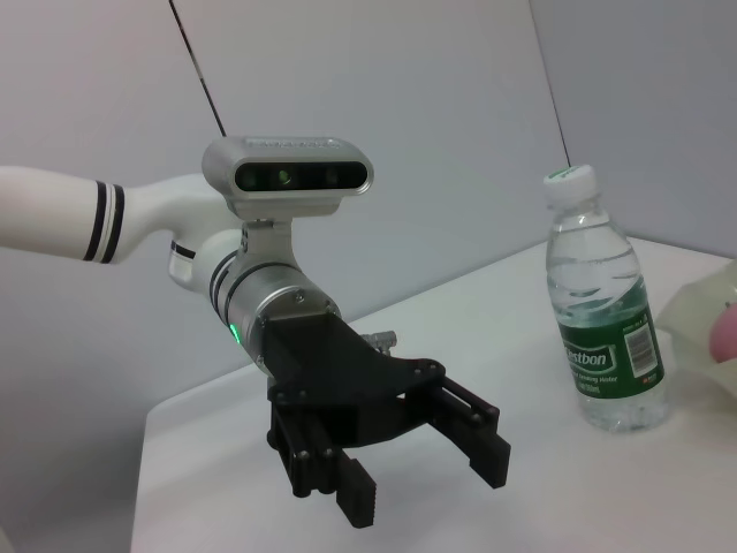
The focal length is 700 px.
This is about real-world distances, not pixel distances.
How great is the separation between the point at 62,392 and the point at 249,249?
0.47 m

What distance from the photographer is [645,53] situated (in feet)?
2.26

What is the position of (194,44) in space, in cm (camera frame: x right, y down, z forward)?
(-19.6, -25.3, 75.8)

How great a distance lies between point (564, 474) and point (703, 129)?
378 millimetres

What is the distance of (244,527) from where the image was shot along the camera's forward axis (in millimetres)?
519

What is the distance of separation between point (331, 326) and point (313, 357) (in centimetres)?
3.3

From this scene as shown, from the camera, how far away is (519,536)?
41.3 cm

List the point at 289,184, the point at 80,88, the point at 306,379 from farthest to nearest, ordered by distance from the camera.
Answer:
the point at 80,88
the point at 289,184
the point at 306,379

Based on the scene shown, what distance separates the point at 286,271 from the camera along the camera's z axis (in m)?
0.42

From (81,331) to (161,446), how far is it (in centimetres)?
17.5

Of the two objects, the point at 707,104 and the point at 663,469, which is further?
the point at 707,104

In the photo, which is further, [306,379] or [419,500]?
[419,500]

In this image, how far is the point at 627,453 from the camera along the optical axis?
45.3 centimetres

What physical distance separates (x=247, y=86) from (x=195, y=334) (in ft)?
0.96

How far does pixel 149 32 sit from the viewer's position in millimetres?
743

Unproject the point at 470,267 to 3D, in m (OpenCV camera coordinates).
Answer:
(0.124, -0.014, 0.913)

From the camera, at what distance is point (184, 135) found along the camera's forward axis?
0.78 metres

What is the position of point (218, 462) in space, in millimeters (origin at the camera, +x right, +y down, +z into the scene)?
(-142, 166, 634)

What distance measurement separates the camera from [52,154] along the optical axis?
740mm

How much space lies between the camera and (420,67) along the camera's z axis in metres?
0.83

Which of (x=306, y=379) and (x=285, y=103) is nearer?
(x=306, y=379)

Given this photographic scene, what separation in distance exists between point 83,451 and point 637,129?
2.344ft

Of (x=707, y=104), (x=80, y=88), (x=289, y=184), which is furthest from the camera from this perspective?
(x=80, y=88)
